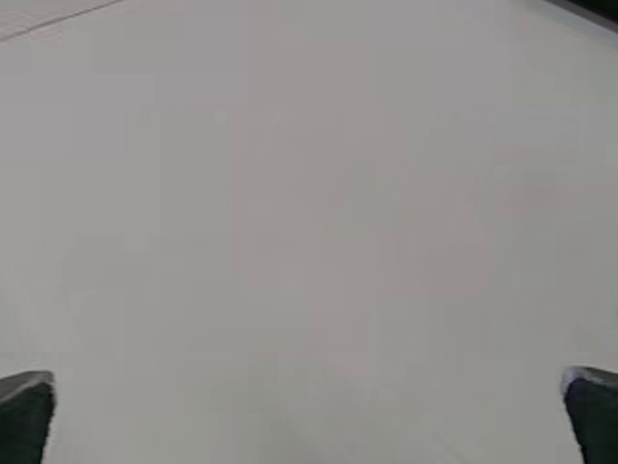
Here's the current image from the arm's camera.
- What's the distance to pixel [393, 424] from the camera position?
[A] 17.5 centimeters
[B] 9.0 centimeters
[C] 33.9 centimeters
[D] 65.7 centimeters
- A
- Can you tell if pixel [252, 318] is closer to the camera than pixel [111, 28]?
[A] No
[B] Yes
- B
- Compute the depth of pixel [468, 459] in camera coordinates.
[A] 7.8 centimeters
[B] 16.7 centimeters
- B
